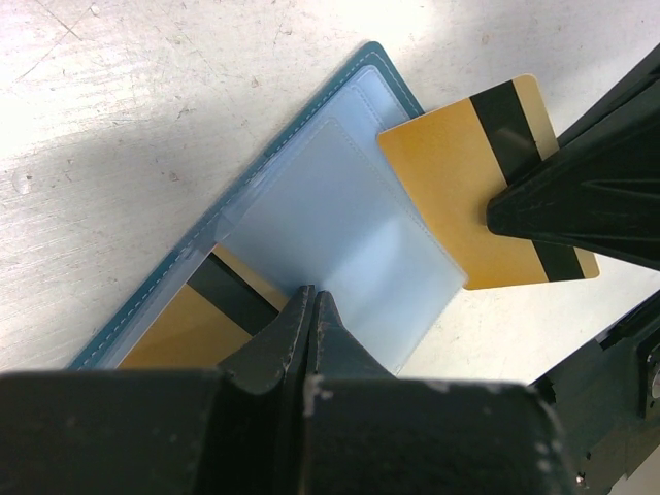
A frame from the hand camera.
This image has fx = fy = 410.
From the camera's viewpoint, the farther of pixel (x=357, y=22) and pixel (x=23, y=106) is pixel (x=357, y=22).
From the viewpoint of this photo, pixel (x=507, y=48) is 17.8 cm away.
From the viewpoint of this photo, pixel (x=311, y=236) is 15.0 cm away.
